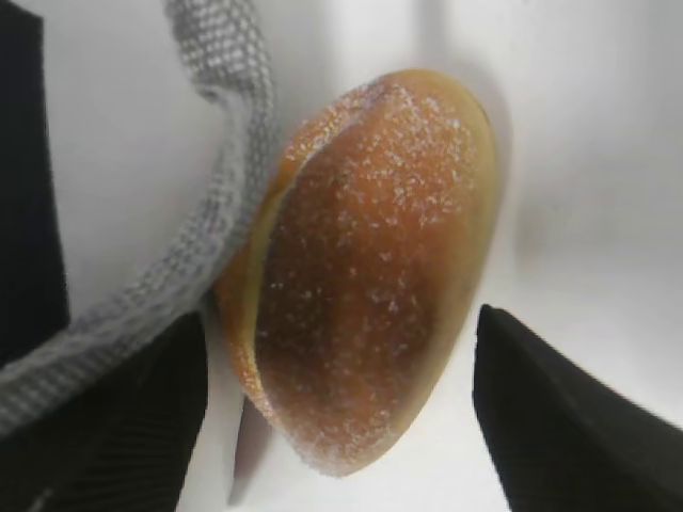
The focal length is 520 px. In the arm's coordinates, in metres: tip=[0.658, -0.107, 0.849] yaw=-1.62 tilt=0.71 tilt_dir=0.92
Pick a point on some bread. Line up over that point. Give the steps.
Bread: at (363, 267)
Where the gripper would land: (338, 346)
Offset right in the picture ≈ 0.010 m
Offset up in the picture ≈ 0.020 m
Picture right, in the arm's axes = (cos(yaw), sin(yaw)) = (cos(-1.62), sin(-1.62)) = (-0.049, -0.999)
Picture up, in the arm's axes = (-sin(yaw), cos(yaw)) = (0.999, -0.049)
Move = offset right × picture right + offset up × picture up = 0.010 × (-0.049, -0.999) + 0.020 × (0.999, -0.049) = (0.019, -0.011) m
Target = tip + move = (0.658, -0.107) + (0.019, -0.011) = (0.677, -0.118) m
Distance to move = √(0.019² + (-0.011)²) = 0.022 m
Lined up to begin with (within 0.02 m)? 0.022 ≥ 0.02, so no
